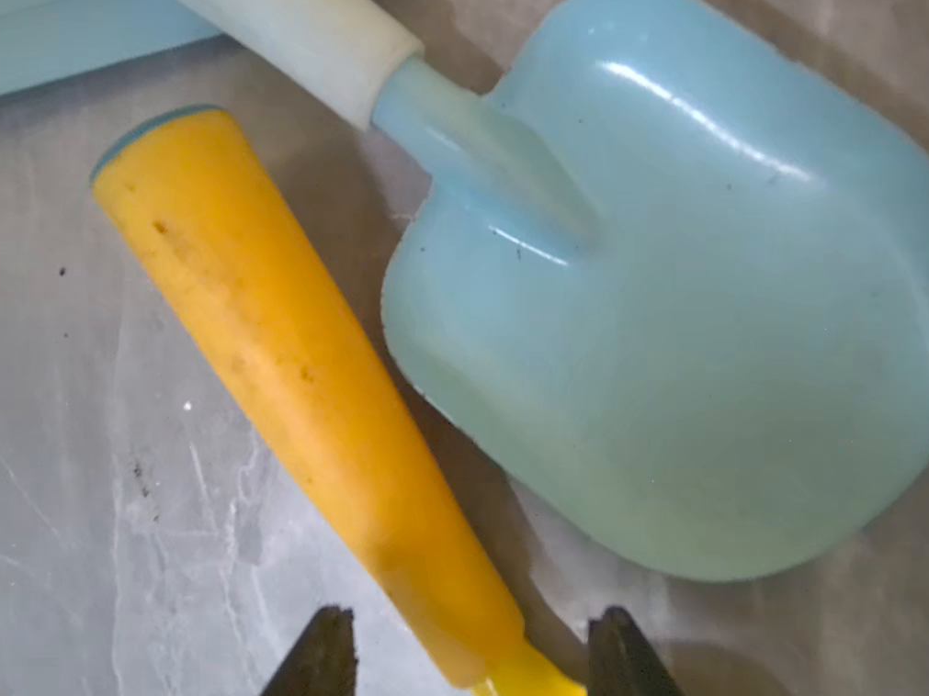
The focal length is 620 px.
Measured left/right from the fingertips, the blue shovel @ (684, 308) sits 3.7 cm to the right.
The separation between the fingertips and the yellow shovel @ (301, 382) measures 4.5 cm.
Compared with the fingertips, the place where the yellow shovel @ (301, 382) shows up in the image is higher.
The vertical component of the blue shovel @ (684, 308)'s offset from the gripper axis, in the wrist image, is 3.8 cm up.
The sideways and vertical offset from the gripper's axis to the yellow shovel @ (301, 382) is 2.7 cm to the left and 2.9 cm up.
